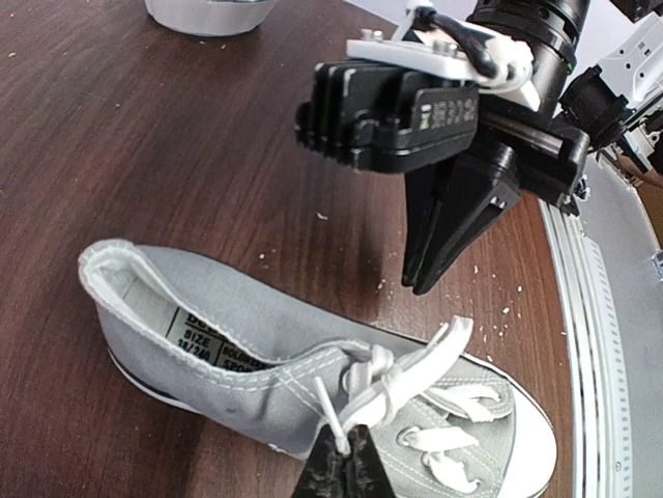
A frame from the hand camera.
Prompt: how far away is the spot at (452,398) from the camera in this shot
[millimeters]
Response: 140

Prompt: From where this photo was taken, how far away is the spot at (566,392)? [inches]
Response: 9.6

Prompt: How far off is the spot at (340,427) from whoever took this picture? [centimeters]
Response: 9.0

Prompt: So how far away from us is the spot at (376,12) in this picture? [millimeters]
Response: 428

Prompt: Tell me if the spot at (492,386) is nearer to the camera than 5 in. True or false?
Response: false

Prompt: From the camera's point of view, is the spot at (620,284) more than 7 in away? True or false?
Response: true

